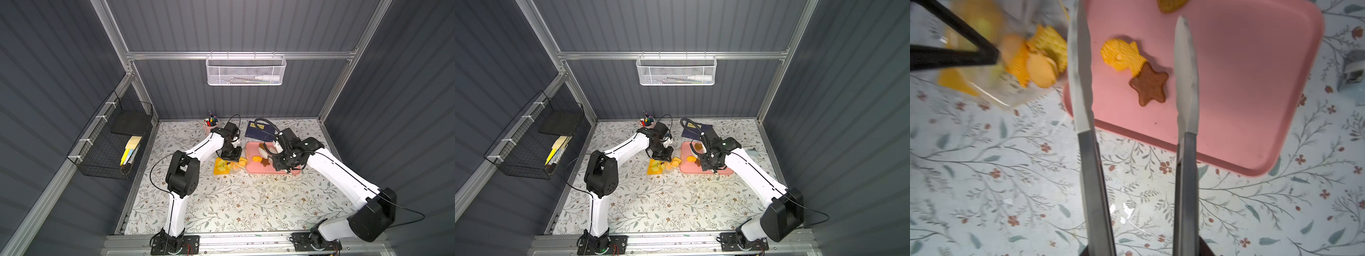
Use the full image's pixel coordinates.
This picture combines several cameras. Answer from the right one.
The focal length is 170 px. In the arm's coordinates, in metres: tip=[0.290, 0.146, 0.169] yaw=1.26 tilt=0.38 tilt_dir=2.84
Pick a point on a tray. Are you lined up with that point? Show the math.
Tray: pixel (1244, 75)
Where the gripper would land: (1150, 174)
Error right in the picture ≈ 0.127 m
Error up in the picture ≈ 0.131 m
Picture right, in the arm's axes = (cos(yaw), sin(yaw)) = (cos(1.26), sin(1.26)) = (0.306, 0.952)
Picture up, in the arm's axes = (-sin(yaw), cos(yaw)) = (-0.952, 0.306)
Move = error right × picture right + error up × picture up = 0.127 × (0.306, 0.952) + 0.131 × (-0.952, 0.306) = (-0.086, 0.161) m
Target = tip + move = (0.290, 0.146) + (-0.086, 0.161) = (0.204, 0.307) m
Length of the move = √((-0.086)² + 0.161²) = 0.183 m
Lined up (within 0.02 m)? 0.183 ≥ 0.02, so no
